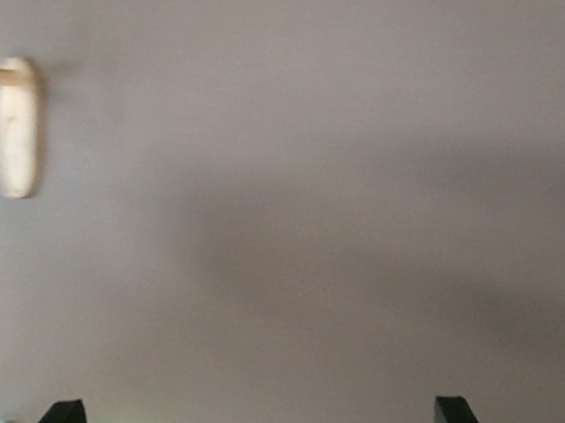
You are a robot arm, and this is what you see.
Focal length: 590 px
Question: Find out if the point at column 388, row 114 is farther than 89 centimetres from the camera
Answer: No.

